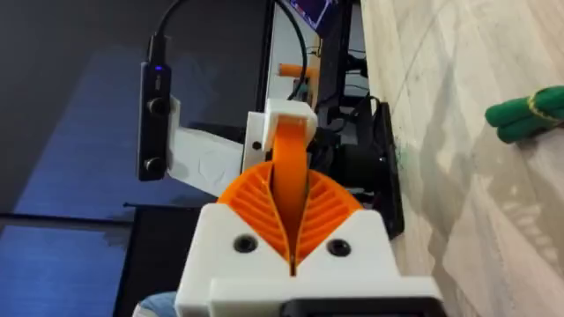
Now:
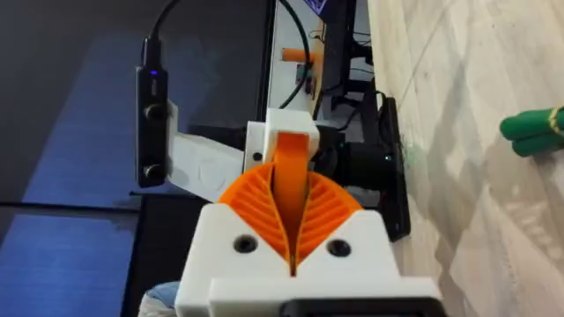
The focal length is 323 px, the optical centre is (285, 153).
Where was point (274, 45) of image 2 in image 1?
[271, 62]
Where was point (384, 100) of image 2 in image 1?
[378, 105]
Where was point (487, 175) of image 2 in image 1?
[476, 166]
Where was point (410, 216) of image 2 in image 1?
[403, 213]
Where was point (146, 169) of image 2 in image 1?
[147, 162]
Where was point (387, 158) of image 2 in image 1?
[381, 159]
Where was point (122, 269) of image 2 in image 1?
[114, 283]
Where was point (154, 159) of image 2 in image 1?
[155, 153]
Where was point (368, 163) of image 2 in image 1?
[363, 163]
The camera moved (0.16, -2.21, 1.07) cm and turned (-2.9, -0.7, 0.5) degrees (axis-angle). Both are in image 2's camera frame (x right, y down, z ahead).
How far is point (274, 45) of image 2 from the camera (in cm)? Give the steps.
In image 1: (271, 62)
Lens distortion: small
Corrected for the turn = (271, 62) rotated by (2.9, 0.7, -0.5) degrees = (274, 44)
Disparity in y = 44 − 45 = -1 px, too small to triangulate
Depth by eye ≈ 225.8 cm
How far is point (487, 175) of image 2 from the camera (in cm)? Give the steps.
In image 1: (476, 166)
Lens distortion: small
Corrected for the turn = (476, 166) rotated by (2.9, 0.7, -0.5) degrees = (481, 148)
Disparity in y = 148 − 175 = -27 px
Pixels from centre = 148 − 153 = -5 px
Depth = (focal length × move down − pixels from centre × move ahead) ÷ disparity = (323 × (-2.21) − (-5) × 1.07) ÷ (-27) = (-713.83 − (-5.35)) ÷ (-27) = -708.48 ÷ (-27) = 26.2 cm
